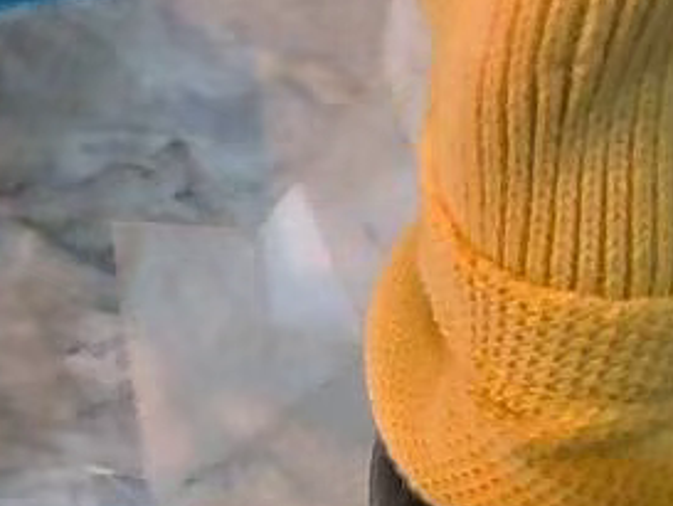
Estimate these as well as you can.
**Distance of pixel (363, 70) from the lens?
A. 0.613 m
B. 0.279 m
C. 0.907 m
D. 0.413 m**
C

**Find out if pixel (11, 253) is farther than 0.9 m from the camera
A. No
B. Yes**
B

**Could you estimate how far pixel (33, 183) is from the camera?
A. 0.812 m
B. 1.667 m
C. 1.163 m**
C

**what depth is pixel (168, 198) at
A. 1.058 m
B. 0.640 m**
A

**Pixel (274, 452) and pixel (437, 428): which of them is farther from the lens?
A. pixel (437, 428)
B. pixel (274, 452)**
B

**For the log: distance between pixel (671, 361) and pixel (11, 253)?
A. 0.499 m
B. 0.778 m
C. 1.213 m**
C

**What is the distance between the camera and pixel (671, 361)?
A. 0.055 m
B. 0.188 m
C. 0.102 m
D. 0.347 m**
A

